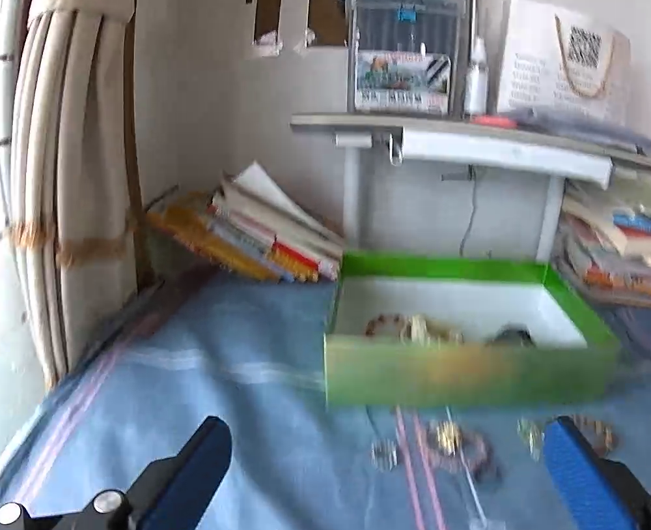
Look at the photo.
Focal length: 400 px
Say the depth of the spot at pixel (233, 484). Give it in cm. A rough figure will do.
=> approx. 26 cm
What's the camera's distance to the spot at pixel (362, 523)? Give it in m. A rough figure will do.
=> approx. 0.23 m
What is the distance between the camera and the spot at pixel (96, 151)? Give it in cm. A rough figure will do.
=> approx. 37 cm
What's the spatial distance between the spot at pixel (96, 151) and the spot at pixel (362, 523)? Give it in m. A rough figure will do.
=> approx. 0.43 m
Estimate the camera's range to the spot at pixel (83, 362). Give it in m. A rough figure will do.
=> approx. 0.40 m
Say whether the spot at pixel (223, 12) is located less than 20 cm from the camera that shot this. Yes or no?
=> no
